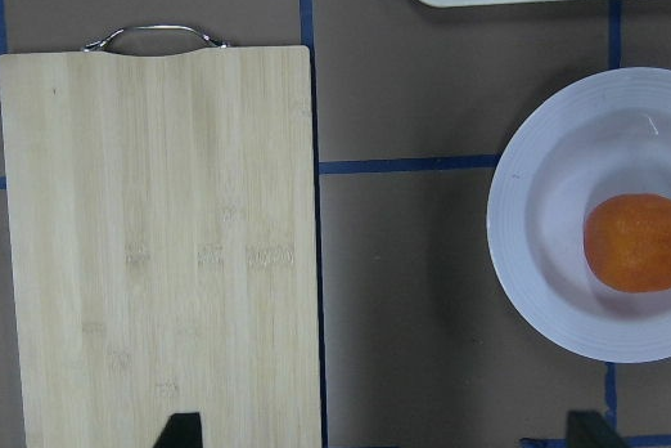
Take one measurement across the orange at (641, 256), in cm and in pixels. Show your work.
Actual span ≈ 7.0 cm
Opposite edges: (641, 193), (641, 291)
Span in the image = 291 − 193 = 98 px
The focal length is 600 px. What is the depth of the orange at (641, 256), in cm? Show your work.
Distance = focal length × actual span ÷ span in the image = 600 × 7.0 ÷ 98 = 42.9 cm
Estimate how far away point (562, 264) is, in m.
0.47
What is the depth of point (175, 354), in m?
0.48
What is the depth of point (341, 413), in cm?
49.3
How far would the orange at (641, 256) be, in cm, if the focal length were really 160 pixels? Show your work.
Distance = focal length × actual span ÷ span in the image = 160 × 7.0 ÷ 98 = 11.4 cm
